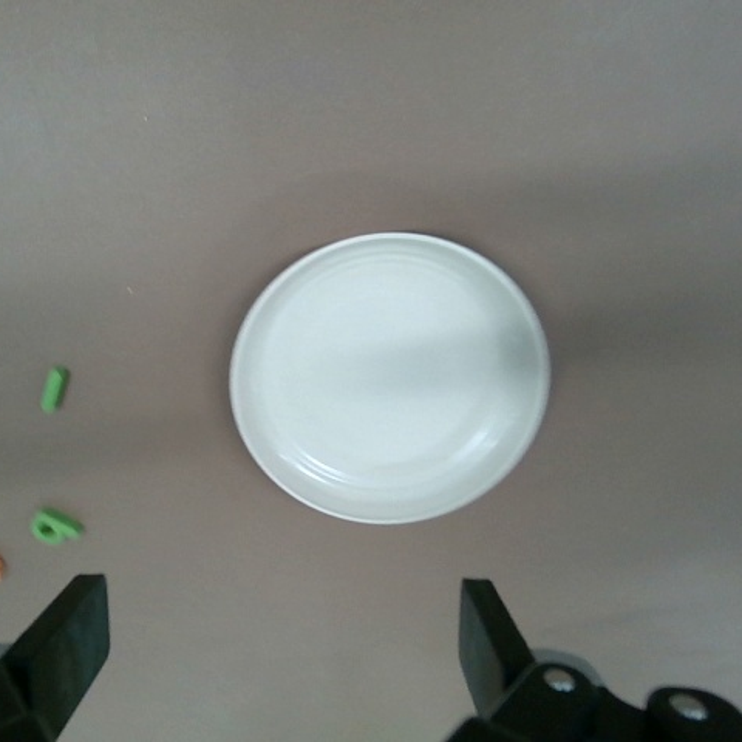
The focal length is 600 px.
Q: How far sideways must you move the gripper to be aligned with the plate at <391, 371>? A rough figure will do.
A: 5 cm to the right
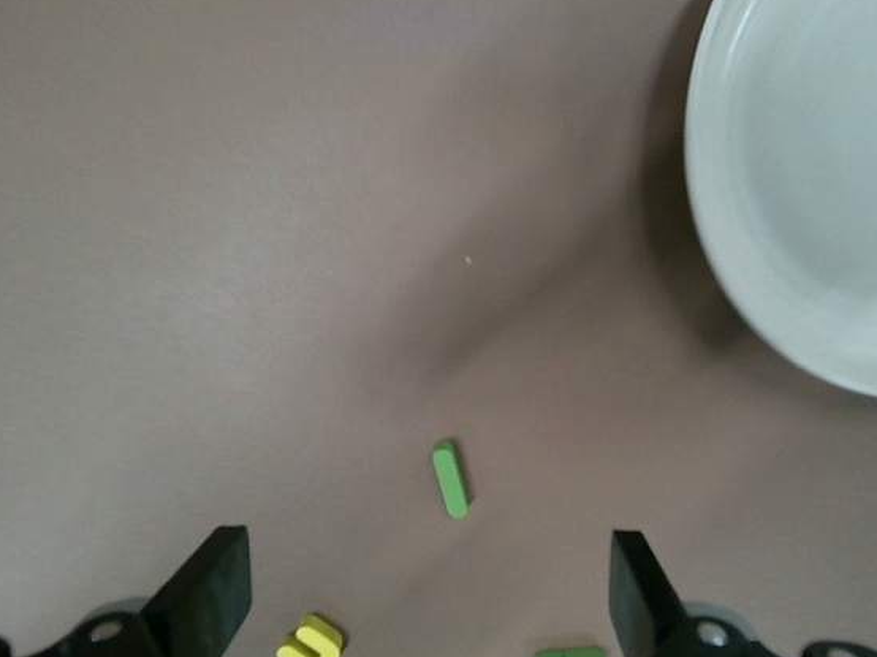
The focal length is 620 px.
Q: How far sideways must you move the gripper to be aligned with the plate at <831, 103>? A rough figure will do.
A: 14 cm to the right
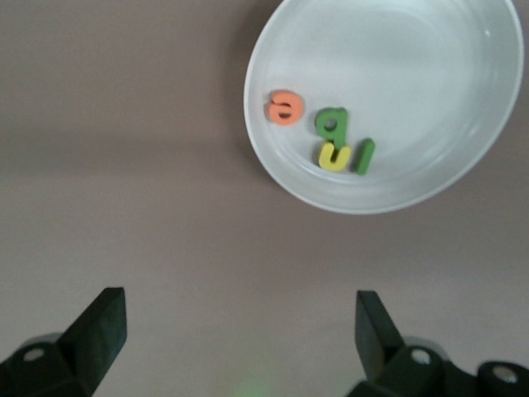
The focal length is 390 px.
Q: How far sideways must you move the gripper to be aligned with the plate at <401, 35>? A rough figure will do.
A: 11 cm to the right
